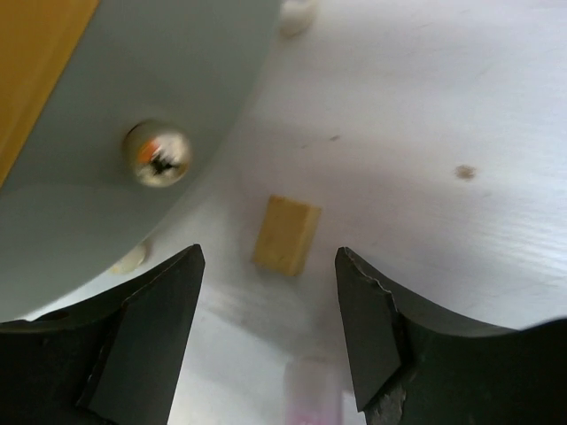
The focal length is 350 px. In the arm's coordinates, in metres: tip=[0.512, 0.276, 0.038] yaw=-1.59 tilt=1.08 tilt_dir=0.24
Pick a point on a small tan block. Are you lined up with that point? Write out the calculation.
Small tan block: pixel (285, 235)
Spot straight below the gripper: (277, 256)
Offset right in the image ≈ 0.005 m
Offset up in the image ≈ 0.009 m
Image right, in the arm's axes = (cos(yaw), sin(yaw)) = (cos(-1.59), sin(-1.59)) = (-0.019, -1.000)
Image up, in the arm's axes = (-sin(yaw), cos(yaw)) = (1.000, -0.019)
Move = offset right · image right + offset up · image up = 0.005 · (-0.019, -1.000) + 0.009 · (1.000, -0.019) = (0.009, -0.005) m
New position = tip + move = (0.512, 0.276) + (0.009, -0.005) = (0.521, 0.271) m
Distance to move = √(0.009² + (-0.005)²) = 0.010 m
Lined up (within 0.02 m)? 0.010 < 0.02, so yes
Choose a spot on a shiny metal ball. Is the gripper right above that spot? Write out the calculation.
Shiny metal ball: pixel (157, 152)
Spot straight below the gripper: (277, 256)
Offset right in the image ≈ -0.018 m
Offset up in the image ≈ 0.034 m
Image right, in the arm's axes = (cos(yaw), sin(yaw)) = (cos(-1.59), sin(-1.59)) = (-0.019, -1.000)
Image up, in the arm's axes = (-sin(yaw), cos(yaw)) = (1.000, -0.019)
Move = offset right · image right + offset up · image up = -0.018 · (-0.019, -1.000) + 0.034 · (1.000, -0.019) = (0.034, 0.017) m
New position = tip + move = (0.512, 0.276) + (0.034, 0.017) = (0.546, 0.293) m
Distance to move = √(0.034² + 0.017²) = 0.038 m
Lined up (within 0.02 m)? 0.038 ≥ 0.02, so no
